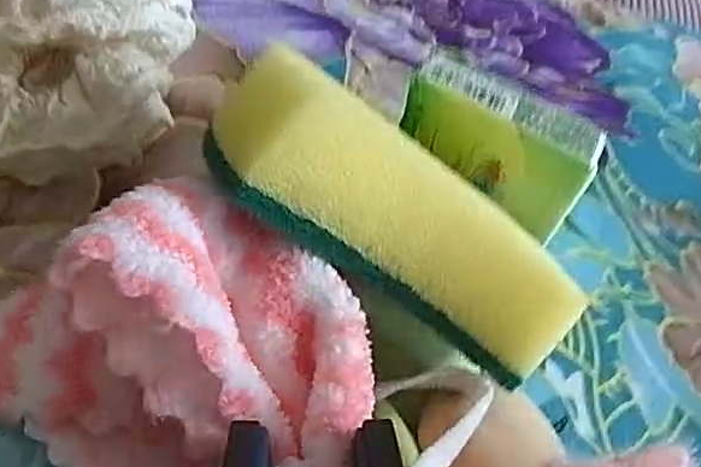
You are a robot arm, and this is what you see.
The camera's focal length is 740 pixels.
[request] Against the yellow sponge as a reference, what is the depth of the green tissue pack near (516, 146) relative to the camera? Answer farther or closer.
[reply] farther
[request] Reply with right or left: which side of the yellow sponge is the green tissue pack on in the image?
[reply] right
